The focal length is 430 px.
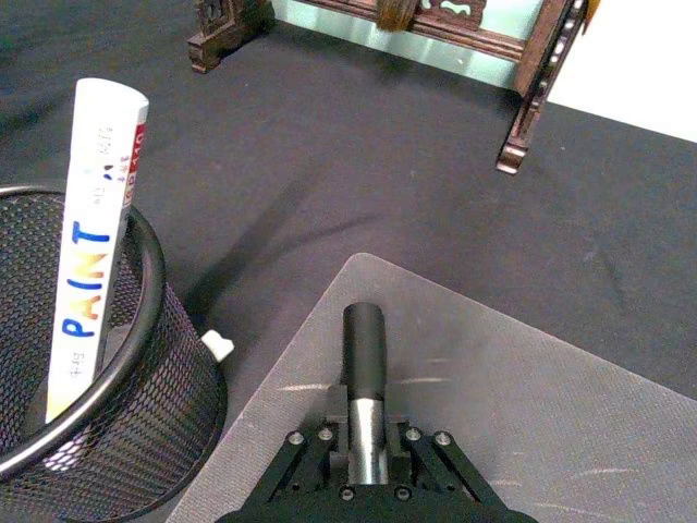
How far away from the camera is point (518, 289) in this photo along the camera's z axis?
228mm

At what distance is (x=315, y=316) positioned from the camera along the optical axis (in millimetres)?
215

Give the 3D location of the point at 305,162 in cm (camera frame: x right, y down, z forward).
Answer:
(-2.7, -6.5, 28.4)

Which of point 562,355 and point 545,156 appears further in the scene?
point 545,156

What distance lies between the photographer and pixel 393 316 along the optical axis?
8.49 inches

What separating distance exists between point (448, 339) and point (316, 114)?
7.63 inches

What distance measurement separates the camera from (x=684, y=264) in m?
0.24

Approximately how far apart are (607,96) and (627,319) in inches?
7.19

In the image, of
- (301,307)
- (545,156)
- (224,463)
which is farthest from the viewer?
(545,156)

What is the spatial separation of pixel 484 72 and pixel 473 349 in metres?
0.24

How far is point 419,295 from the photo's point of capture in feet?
0.73

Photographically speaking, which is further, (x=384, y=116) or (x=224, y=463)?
(x=384, y=116)

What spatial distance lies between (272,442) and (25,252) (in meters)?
0.12

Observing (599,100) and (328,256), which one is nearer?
(328,256)

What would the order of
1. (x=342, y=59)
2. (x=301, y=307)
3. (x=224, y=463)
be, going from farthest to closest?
(x=342, y=59) > (x=301, y=307) > (x=224, y=463)

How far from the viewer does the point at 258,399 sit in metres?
0.19

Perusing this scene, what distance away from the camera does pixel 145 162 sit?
0.919ft

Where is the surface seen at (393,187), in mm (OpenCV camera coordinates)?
(30, -47, 271)

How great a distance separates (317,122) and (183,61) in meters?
0.14

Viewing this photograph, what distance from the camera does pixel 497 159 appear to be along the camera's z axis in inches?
11.39

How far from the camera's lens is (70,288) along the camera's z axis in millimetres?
117

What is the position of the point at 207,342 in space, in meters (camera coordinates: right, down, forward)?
(-0.066, 0.039, 0.205)

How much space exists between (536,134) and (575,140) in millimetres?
27
